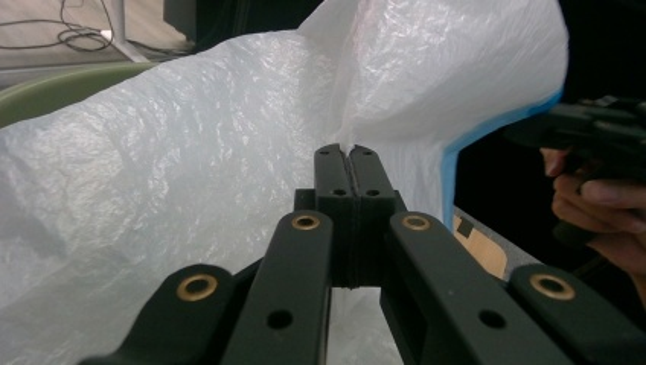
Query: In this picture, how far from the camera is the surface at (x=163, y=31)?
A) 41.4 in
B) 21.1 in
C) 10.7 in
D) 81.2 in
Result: D
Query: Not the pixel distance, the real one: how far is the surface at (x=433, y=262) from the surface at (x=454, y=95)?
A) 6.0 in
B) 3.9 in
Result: B
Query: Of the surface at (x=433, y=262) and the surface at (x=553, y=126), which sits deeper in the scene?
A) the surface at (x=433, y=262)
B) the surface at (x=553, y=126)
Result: B
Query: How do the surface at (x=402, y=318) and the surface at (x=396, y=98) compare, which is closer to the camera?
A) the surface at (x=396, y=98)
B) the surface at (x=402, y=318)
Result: B
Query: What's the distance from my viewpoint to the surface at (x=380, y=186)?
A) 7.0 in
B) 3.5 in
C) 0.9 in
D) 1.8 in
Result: B
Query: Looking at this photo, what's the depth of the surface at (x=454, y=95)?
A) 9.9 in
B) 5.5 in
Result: B
